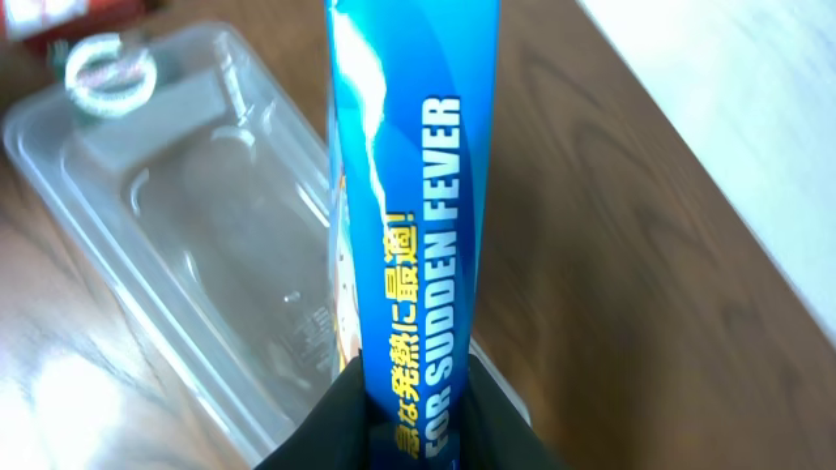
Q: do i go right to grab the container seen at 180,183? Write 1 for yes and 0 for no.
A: 0
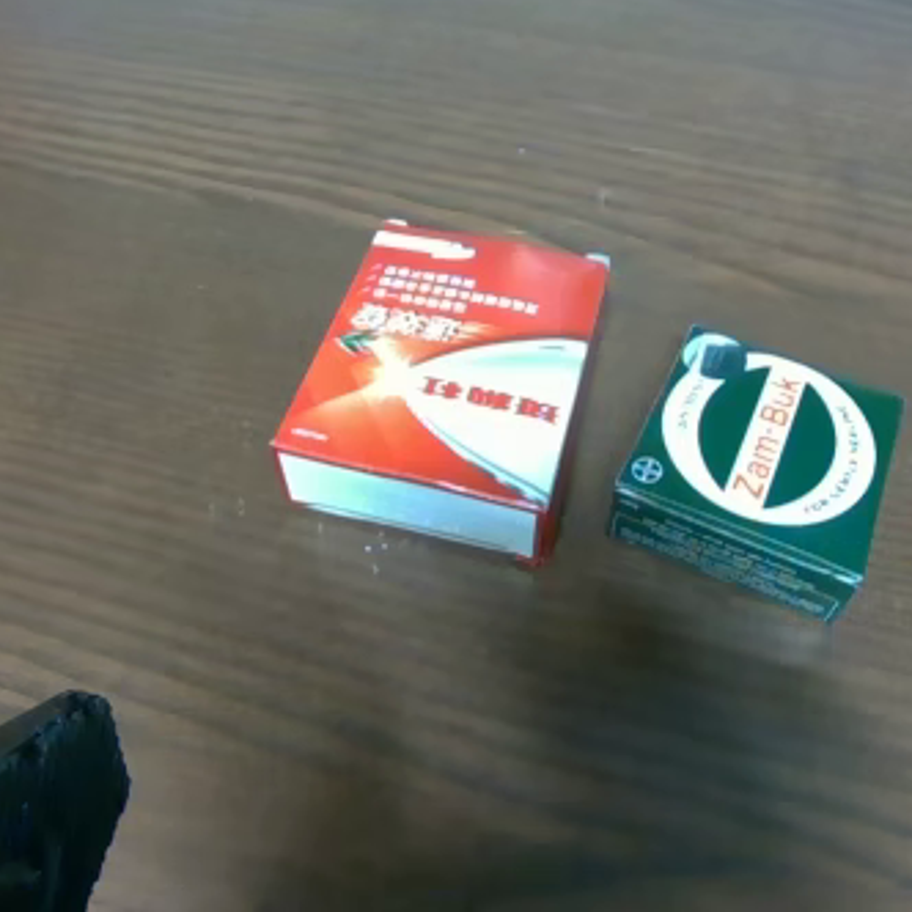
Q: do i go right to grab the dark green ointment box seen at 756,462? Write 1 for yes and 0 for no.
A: 1
